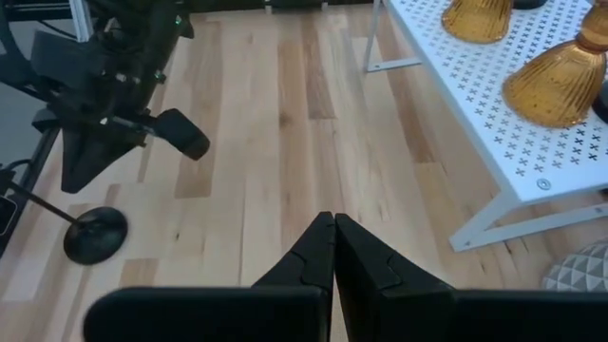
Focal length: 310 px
Would you say point [146, 132] lies more than 30 in from where the camera is?
No.
Compare point [489, 47] with point [524, 216]: which one is closer to the camera?
Point [489, 47].
Report the point-to-point distance between point [489, 47] and point [235, 36].
16.2 in.
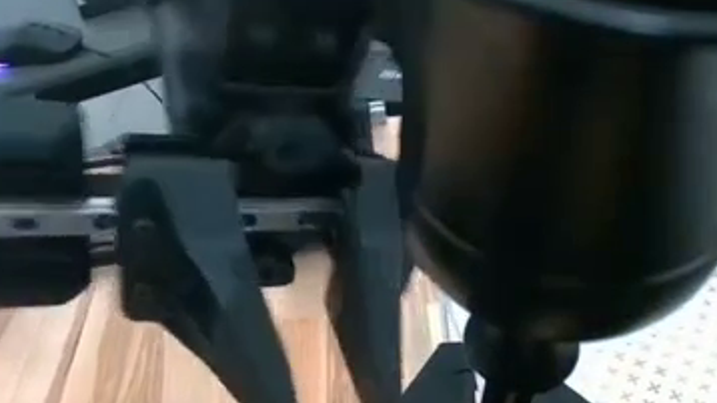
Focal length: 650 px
Would you say point [485, 251] lies more than 6 in from where the camera is?
No.
Compare point [347, 71] with point [479, 335]: which one is closer to the camera?
Point [479, 335].
Report the point-to-point distance between point [381, 277] and point [485, 251].
4.1 in.
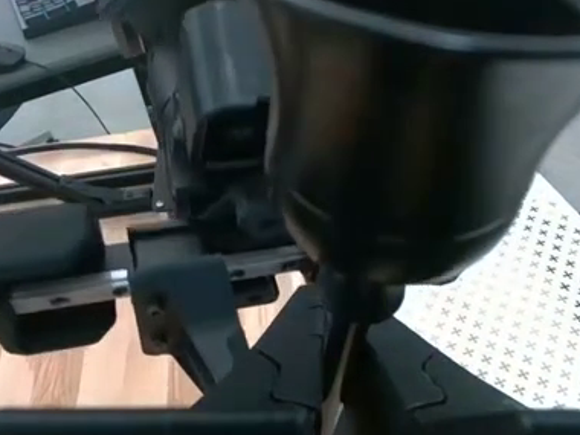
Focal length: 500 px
Would you say point [238, 374] lies more than 6.1 in from where the camera is?
No.
Compare point [99, 72] with point [214, 318]: which one is closer to the camera?
Point [214, 318].
Report the point-to-point distance between point [86, 16] and point [145, 310].
35.2 in.
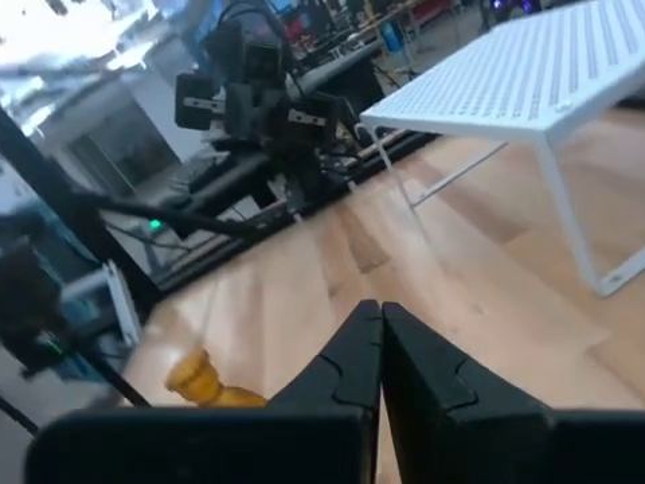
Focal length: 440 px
Would you say point [602, 354] lies more than 5 in from where the camera is?
Yes.
Compare point [73, 231] with point [358, 227]: which one is closer to the camera?
Point [358, 227].
Report the point-to-point distance between point [602, 354] and point [73, 231].
29.5 in.
